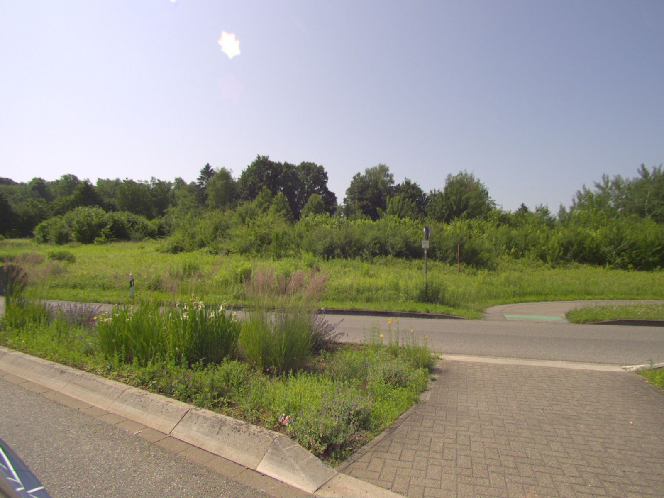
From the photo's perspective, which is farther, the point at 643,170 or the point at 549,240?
the point at 643,170

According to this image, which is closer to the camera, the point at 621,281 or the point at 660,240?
the point at 621,281

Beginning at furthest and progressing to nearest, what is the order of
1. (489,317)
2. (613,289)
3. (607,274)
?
(607,274) > (613,289) > (489,317)

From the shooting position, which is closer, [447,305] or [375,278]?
[447,305]

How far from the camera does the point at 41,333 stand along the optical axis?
20.6 feet

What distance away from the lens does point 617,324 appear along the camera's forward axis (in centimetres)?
1009

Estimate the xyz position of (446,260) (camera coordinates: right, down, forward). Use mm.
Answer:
(6636, 633, 23978)

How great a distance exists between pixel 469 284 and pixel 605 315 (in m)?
7.22

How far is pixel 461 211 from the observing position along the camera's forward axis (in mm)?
39993

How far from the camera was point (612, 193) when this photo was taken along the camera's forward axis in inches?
2481

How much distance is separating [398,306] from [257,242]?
1926cm

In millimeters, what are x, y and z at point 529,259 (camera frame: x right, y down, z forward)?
(11655, 621, 24470)

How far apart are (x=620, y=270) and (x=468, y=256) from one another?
342 inches

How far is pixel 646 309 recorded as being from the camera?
39.9ft

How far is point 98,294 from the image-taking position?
56.1ft

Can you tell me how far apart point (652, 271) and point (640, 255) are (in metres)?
1.15

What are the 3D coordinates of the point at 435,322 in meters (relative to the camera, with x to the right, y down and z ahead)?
(2.68, 1.85, 10.81)

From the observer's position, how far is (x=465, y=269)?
2273 centimetres

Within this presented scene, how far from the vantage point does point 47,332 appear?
254 inches

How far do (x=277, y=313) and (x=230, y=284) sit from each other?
4.65m

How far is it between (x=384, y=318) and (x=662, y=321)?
6635mm

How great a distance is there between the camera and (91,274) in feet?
67.7

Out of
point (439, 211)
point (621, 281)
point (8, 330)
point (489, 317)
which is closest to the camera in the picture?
point (8, 330)
